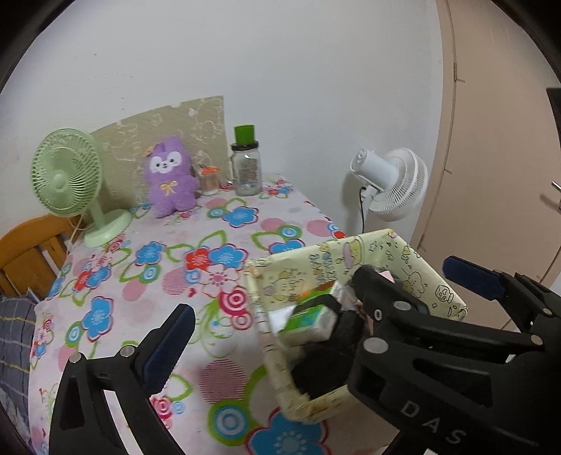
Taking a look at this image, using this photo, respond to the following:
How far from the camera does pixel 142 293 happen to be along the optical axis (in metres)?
0.300

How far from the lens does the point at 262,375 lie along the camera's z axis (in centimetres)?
21.1

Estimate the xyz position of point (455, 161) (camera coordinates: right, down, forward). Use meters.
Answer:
(0.862, -0.415, 0.760)

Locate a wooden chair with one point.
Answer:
(28,252)

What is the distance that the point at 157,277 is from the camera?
329mm

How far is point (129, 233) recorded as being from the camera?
0.444 meters

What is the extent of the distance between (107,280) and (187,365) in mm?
263

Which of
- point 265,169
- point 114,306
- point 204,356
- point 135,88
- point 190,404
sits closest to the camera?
point 190,404

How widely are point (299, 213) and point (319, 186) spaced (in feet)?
1.192

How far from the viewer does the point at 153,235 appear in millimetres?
433

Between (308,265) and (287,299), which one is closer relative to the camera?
(308,265)

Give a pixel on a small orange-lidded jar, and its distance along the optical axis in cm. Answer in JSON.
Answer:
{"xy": [209, 179], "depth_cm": 54.9}

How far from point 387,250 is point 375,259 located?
2.0 centimetres

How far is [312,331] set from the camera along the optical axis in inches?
7.02

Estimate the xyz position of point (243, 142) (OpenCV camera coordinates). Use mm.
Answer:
(-96, -251, 484)

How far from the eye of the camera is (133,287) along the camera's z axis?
1.009ft

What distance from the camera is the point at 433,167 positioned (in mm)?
905

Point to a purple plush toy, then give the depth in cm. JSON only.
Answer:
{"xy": [170, 177], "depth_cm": 46.9}

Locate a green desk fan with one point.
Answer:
(70, 182)

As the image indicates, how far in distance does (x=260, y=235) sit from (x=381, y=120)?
0.722 metres

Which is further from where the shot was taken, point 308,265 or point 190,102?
point 190,102
